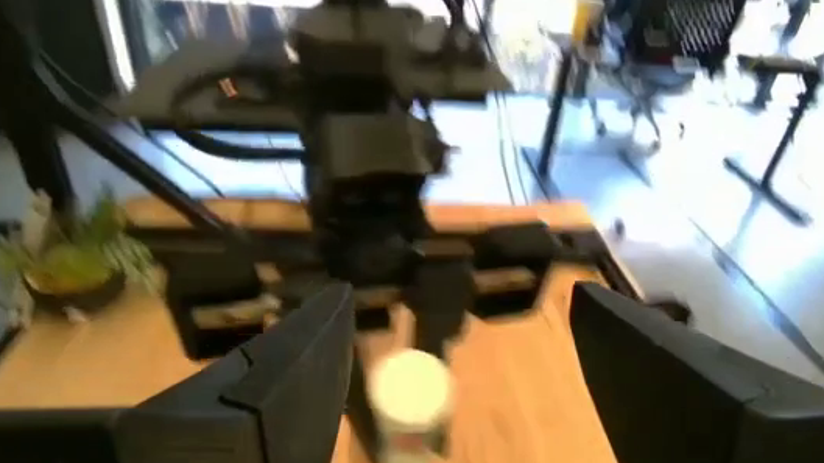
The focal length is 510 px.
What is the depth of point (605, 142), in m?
3.406
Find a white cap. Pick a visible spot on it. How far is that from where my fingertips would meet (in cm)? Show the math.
Where the fingertips would meet: pixel (471, 302), depth ≈ 10.9 cm
White cap: pixel (410, 392), depth ≈ 16.6 cm
Ahead = object depth - fingertip depth = 16.6 - 10.9 = 5.7 cm
Right of the fingertips ≈ -1.5 cm
Down from the fingertips ≈ 3.9 cm
Straight-line distance = √(ahead² + right² + down²) = √(5.7² + (-1.5)² + 3.9²) = 7.1 cm
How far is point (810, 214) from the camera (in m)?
2.773
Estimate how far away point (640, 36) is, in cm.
212.0
